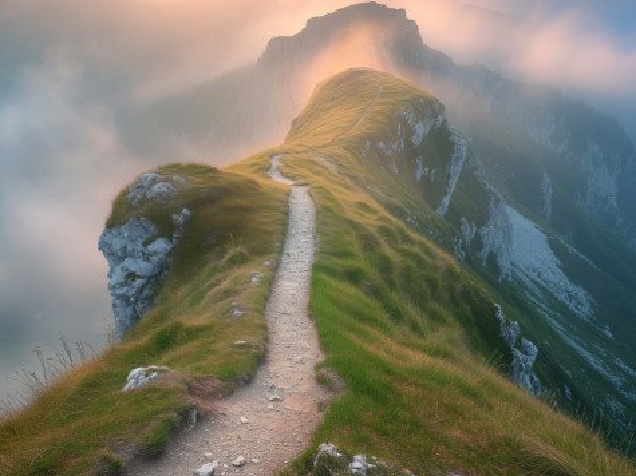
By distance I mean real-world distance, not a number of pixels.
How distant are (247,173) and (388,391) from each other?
37.9 m

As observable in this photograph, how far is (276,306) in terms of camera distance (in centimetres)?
2320

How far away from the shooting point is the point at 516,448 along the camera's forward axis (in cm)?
1420

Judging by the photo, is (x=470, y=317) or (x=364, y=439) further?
(x=470, y=317)

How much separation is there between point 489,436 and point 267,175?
40481 millimetres

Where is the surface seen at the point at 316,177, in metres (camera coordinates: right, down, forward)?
(-0.28, -6.63, 53.72)

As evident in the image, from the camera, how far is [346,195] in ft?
161

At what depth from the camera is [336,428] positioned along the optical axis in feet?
42.9

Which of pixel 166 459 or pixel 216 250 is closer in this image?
pixel 166 459

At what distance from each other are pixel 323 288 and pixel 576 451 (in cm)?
1293

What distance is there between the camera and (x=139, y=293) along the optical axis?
1336 inches

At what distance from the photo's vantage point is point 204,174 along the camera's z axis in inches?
1608

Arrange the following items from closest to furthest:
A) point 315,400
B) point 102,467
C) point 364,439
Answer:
point 102,467
point 364,439
point 315,400

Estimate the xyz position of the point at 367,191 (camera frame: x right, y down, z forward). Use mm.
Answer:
(5897, -5632, 60706)

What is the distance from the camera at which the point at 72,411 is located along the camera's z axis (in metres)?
13.7

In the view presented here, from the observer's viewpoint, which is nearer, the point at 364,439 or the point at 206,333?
the point at 364,439

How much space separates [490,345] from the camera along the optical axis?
38535 millimetres

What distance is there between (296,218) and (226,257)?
9097mm

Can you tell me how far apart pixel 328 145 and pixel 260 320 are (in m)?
57.9

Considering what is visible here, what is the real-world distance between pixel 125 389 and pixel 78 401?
1.47 metres

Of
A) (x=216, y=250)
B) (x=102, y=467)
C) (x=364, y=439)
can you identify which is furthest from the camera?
(x=216, y=250)

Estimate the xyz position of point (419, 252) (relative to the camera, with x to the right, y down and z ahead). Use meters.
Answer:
(7.99, 1.13, 39.92)

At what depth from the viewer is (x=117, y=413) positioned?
41.9 feet
